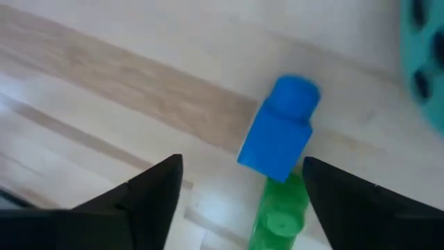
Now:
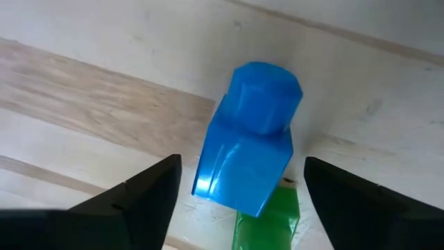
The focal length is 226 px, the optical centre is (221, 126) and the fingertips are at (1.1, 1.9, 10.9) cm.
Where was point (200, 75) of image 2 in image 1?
[250, 81]
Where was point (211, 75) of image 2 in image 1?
[259, 82]
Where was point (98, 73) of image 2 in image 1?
[177, 75]
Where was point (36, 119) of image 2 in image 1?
[121, 105]
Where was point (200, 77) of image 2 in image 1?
[250, 83]
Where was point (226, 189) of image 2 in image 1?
[261, 159]
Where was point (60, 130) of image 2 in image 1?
[135, 115]
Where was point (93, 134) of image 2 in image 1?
[160, 119]
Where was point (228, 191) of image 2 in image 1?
[262, 161]
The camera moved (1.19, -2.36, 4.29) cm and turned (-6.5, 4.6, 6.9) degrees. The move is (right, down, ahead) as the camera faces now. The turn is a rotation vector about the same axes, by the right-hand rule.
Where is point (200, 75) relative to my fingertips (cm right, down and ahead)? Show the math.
Match in image 1: (250, 81)
Lens distortion: small
Corrected for the turn = (250, 81) rotated by (6.5, -4.6, -6.9) degrees = (225, 52)
Parallax in x = 225 - 200 = 25 px
Pixels from centre = 225 - 221 = 4 px
Depth = (focal length * move right - pixels from centre * move ahead) / parallax = (226 * 1.19 - 4 * 4.29) / 25 = (268.94 - 17.16) / 25 = 251.78 / 25 = 10.1 cm
Right of the camera = (x - centre x) * depth / focal length = (200 - 221) * 10.1 / 226 = -0.9 cm
Down from the camera = (y - centre y) * depth / focal length = (75 - 126) * 10.1 / 226 = -2.3 cm
From the fingertips = (right, down, depth) - fingertips = (-0.9, -2.3, 10.1) - (1.1, 1.9, 10.9) = (-2.0, -4.2, -0.8) cm
Is that point where the fingertips would close? no
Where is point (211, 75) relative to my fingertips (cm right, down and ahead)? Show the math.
Match in image 1: (259, 82)
Lens distortion: small
Corrected for the turn = (259, 82) rotated by (6.5, -4.6, -6.9) degrees = (234, 52)
Parallax in x = 234 - 211 = 23 px
Pixels from centre = 234 - 221 = 13 px
Depth = (focal length * move right - pixels from centre * move ahead) / parallax = (226 * 1.19 - 13 * 4.29) / 23 = (268.94 - 55.77) / 23 = 213.17 / 23 = 9.3 cm
Right of the camera = (x - centre x) * depth / focal length = (211 - 221) * 9.3 / 226 = -0.4 cm
Down from the camera = (y - centre y) * depth / focal length = (75 - 126) * 9.3 / 226 = -2.1 cm
From the fingertips = (right, down, depth) - fingertips = (-0.4, -2.1, 9.3) - (1.1, 1.9, 10.9) = (-1.5, -4.0, -1.6) cm
Is that point where the fingertips would close? no
